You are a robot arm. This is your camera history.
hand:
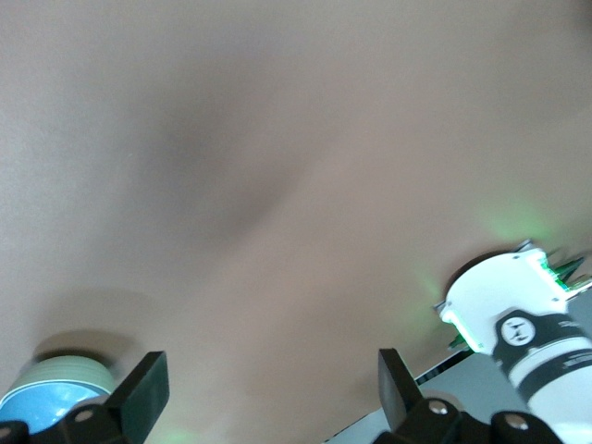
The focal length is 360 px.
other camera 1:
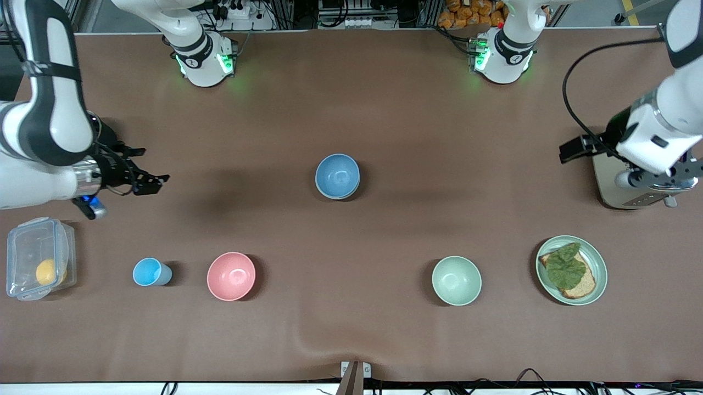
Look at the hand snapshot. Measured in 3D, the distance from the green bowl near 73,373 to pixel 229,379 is 25.8 centimeters.
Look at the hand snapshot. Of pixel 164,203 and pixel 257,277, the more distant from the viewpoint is pixel 257,277.
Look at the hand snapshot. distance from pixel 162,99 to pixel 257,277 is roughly 25.6 centimeters
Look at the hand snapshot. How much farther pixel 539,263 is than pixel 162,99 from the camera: 24.9 centimeters.
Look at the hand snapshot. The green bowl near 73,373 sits 45.9 centimeters from the camera.
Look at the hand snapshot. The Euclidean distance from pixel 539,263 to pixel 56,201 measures 66.1 centimeters.
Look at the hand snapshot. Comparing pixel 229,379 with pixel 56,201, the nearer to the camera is pixel 56,201.
